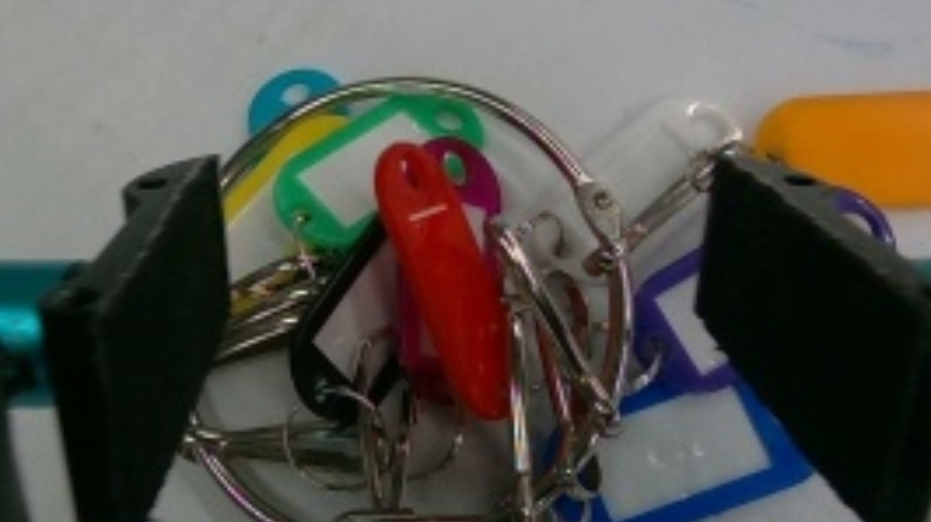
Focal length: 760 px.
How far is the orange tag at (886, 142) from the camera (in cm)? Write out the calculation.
Real size ≈ 2.2 cm
Edge pixels: (884, 91), (890, 207)
Size in pixels = √((890 − 884)² + (207 − 91)²) = 116 px
Depth = focal length × real size ÷ size in pixels = 760 × 2.2 ÷ 116 = 14.4 cm
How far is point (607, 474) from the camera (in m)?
0.122
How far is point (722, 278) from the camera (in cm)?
9.4
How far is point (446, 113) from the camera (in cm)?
15.0
